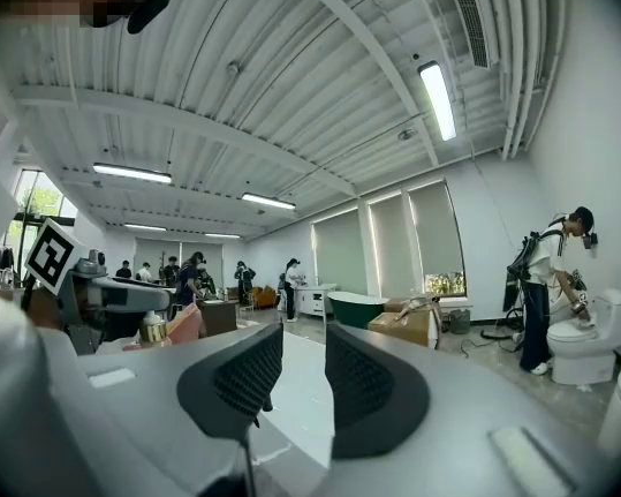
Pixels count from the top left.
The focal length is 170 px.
Is pixel (375,212) at less than 3 m from the camera?
Options: No | Yes
=> No
What is the distance between the camera and pixel (325,285)?
Options: 1.14 m | 8.41 m | 2.22 m | 4.32 m
=> 4.32 m
Which is closest to the camera between pixel (194,153) and pixel (166,136)?
Options: pixel (194,153) | pixel (166,136)
=> pixel (166,136)
what depth is pixel (383,108) at
Options: 1.62 m | 1.06 m
=> 1.62 m
Seen from the camera, which is farther off, pixel (267,206) or pixel (447,163)?
Options: pixel (447,163) | pixel (267,206)
=> pixel (267,206)
